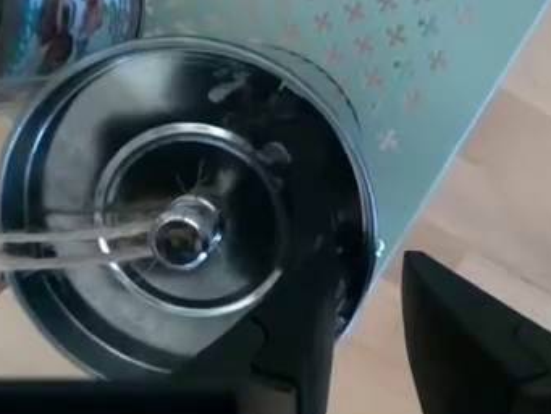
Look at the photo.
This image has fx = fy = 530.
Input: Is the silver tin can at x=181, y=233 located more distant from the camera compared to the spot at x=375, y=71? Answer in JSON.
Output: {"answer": false}
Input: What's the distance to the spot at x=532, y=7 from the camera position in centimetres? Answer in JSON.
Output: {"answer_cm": 16.6}
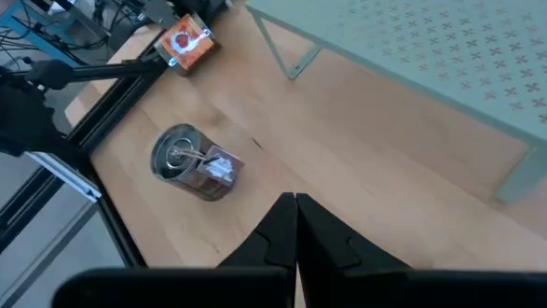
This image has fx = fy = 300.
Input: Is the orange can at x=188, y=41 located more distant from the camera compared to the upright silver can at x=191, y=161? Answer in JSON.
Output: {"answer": true}
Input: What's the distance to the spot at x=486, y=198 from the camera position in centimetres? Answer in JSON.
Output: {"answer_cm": 29.7}
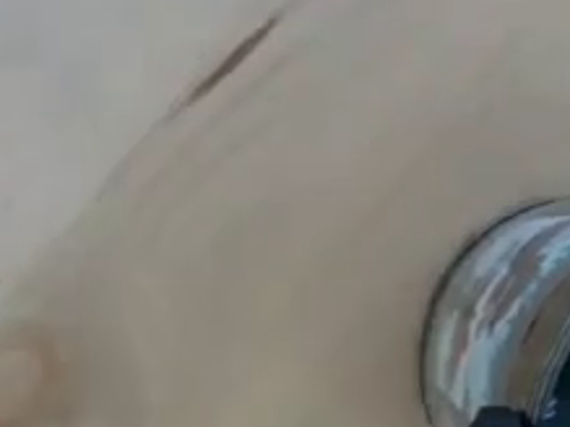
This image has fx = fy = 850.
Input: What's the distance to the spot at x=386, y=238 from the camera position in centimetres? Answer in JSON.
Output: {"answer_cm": 18.6}
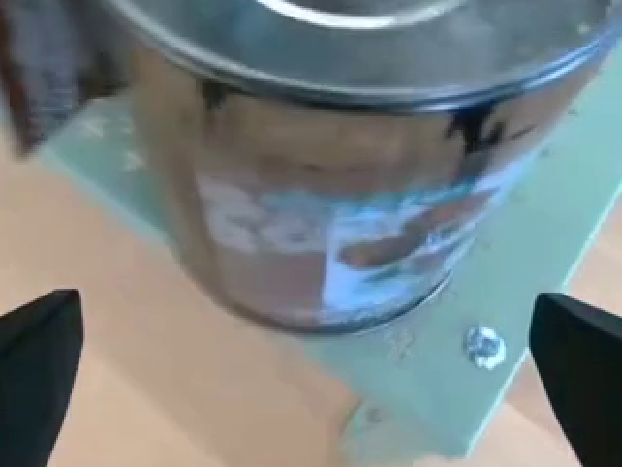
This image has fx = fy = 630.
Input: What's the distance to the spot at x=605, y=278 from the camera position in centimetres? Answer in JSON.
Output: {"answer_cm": 30.5}
